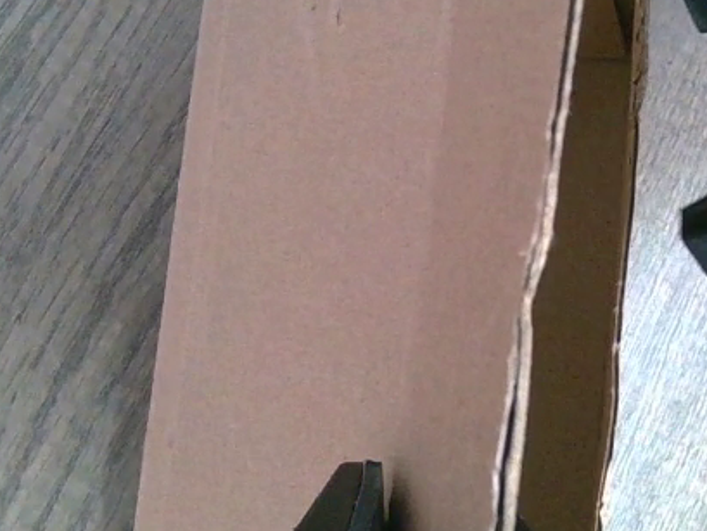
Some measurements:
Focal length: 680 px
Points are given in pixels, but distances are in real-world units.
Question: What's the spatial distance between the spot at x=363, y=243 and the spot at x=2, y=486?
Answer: 0.147 metres

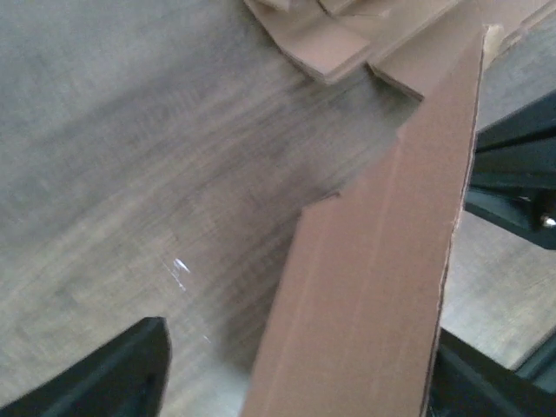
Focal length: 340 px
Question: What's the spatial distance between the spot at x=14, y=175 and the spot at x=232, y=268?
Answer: 0.186 metres

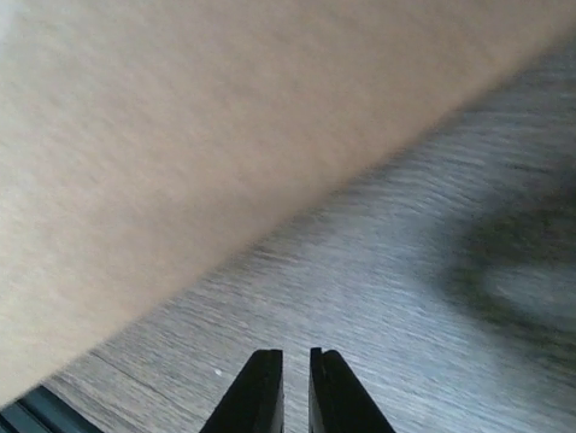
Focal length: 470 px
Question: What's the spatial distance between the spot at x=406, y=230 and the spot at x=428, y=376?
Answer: 0.038 metres

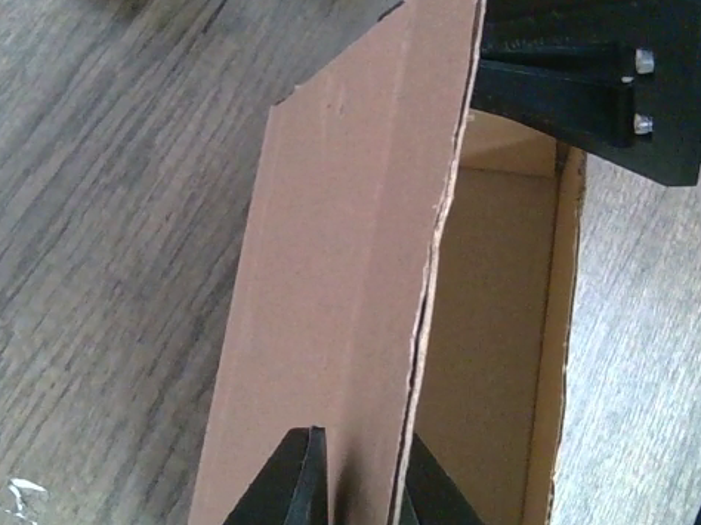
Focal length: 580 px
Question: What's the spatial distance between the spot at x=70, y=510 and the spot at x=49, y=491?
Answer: 0.010 metres

